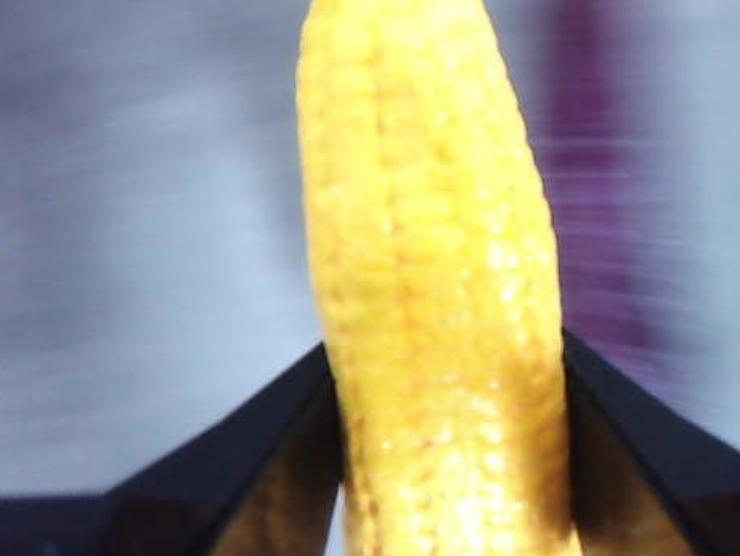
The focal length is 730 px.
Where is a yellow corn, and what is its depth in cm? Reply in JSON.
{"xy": [435, 285], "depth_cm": 9.9}
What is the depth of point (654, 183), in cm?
23.4
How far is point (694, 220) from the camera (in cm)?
24.0
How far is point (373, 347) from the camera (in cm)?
10.1
